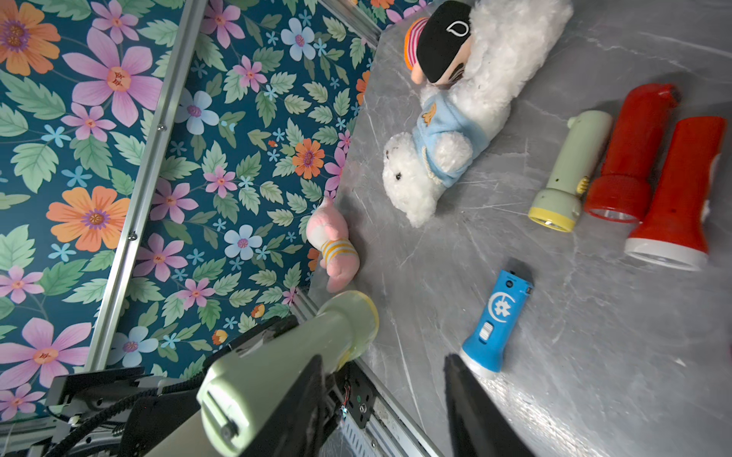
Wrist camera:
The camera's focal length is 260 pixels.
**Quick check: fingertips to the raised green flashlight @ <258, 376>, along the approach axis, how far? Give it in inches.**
0.6 in.

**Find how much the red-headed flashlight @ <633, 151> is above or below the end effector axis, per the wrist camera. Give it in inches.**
Up by 1.5 in.

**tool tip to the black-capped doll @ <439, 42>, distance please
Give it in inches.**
17.0 in.

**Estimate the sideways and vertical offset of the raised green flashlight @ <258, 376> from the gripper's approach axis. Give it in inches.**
Left by 2.2 in, down by 1.0 in.

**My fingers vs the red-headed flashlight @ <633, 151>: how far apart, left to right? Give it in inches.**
Right by 9.2 in.

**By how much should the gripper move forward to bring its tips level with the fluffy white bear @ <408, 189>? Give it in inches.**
11.8 in.

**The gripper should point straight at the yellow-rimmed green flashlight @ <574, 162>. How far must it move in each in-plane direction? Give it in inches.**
Right by 8.1 in, up by 0.8 in.

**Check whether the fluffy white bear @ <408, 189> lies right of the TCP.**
Yes.

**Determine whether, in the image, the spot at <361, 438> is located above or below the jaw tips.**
Below.

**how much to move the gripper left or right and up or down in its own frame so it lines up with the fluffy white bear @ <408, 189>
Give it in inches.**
Right by 1.7 in, down by 1.6 in.

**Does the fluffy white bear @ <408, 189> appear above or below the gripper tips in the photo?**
Above.

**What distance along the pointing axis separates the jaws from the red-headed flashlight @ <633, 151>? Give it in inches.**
7.0 in.

